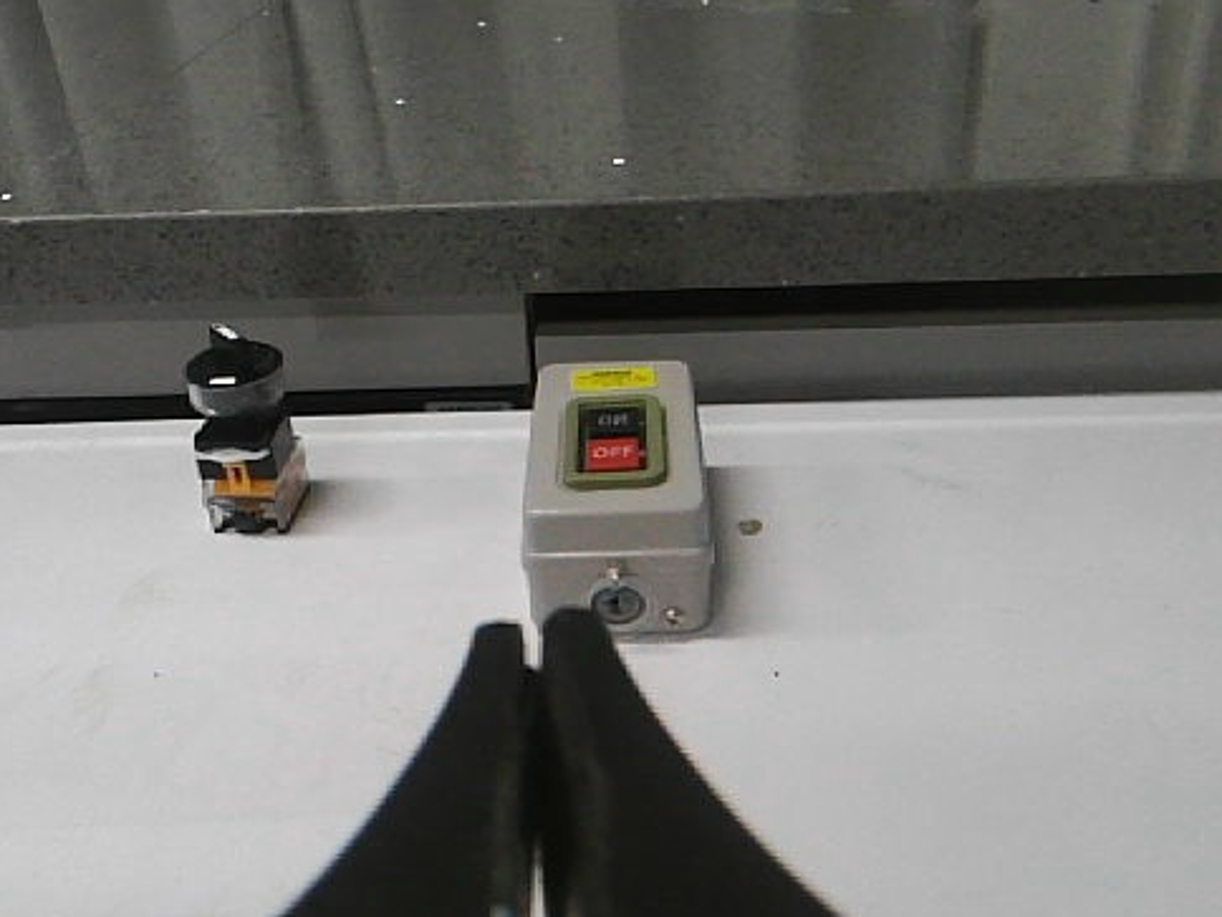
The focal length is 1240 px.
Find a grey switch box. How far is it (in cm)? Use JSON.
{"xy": [614, 503], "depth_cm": 37.7}
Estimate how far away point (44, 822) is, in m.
0.345
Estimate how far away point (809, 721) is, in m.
0.359
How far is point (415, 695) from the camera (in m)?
0.381
